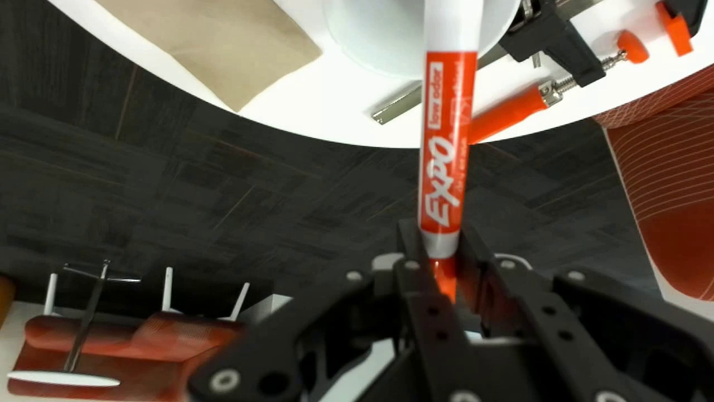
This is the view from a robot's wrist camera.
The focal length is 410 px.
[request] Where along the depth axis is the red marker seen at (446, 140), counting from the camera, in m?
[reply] The depth is 0.13 m.
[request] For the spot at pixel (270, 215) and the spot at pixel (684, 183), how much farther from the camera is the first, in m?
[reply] The spot at pixel (270, 215) sits 1.52 m further back.
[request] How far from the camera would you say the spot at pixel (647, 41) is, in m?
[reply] I'd estimate 0.32 m.
